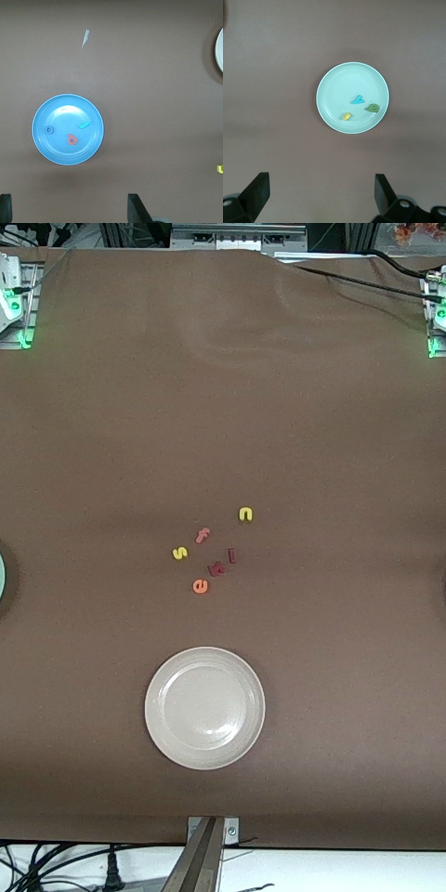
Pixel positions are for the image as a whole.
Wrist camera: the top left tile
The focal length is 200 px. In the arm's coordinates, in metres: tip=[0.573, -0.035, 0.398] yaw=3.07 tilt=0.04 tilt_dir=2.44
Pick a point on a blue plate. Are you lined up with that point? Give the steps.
Blue plate: pixel (63, 108)
Spot straight below the gripper: (75, 130)
Offset right in the picture ≈ -0.031 m
Offset up in the picture ≈ 0.063 m
Picture right, in the arm's axes = (cos(yaw), sin(yaw)) = (cos(3.07), sin(3.07)) = (-0.997, 0.072)
Picture up, in the arm's axes = (-sin(yaw), cos(yaw)) = (-0.072, -0.997)
Move = offset right × picture right + offset up × picture up = -0.031 × (-0.997, 0.072) + 0.063 × (-0.072, -0.997) = (0.026, -0.065) m
New position = tip + move = (0.573, -0.035) + (0.026, -0.065) = (0.599, -0.100) m
Distance to move = √(0.026² + (-0.065)²) = 0.070 m
Lined up (within 0.02 m)? 0.070 ≥ 0.02, so no
